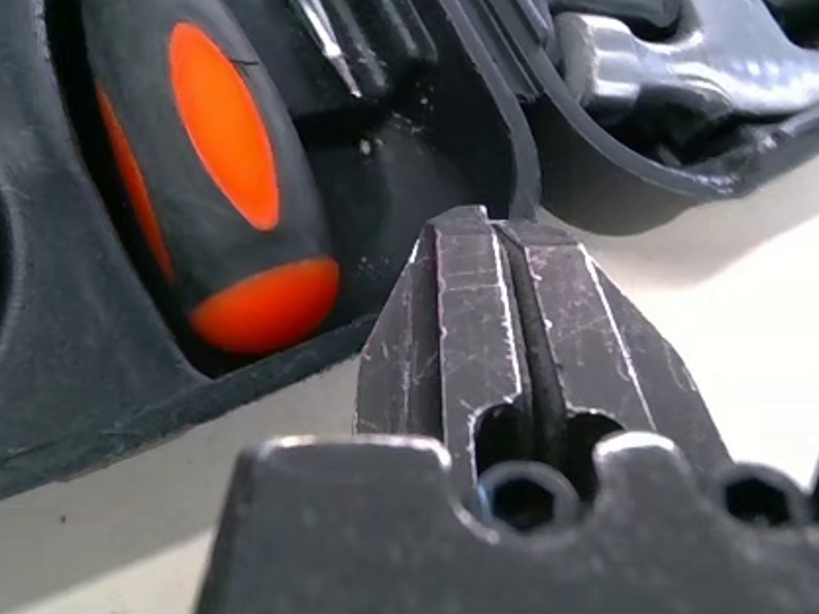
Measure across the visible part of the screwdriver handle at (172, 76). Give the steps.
Actual size: about 2.2 cm
Edge pixels: (101, 106), (249, 46)
Apparent size = sqrt((249 - 101)^2 + (106 - 46)^2) = 160 px
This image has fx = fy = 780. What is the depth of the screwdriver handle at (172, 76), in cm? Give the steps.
Distance = focal length * actual size / apparent size = 780 * 2.2 / 160 = 10.7 cm
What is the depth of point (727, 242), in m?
0.17
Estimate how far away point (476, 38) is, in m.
0.13
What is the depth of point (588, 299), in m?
0.08
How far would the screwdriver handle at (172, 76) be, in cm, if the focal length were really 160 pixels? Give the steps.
Distance = focal length * actual size / apparent size = 160 * 2.2 / 160 = 2.2 cm
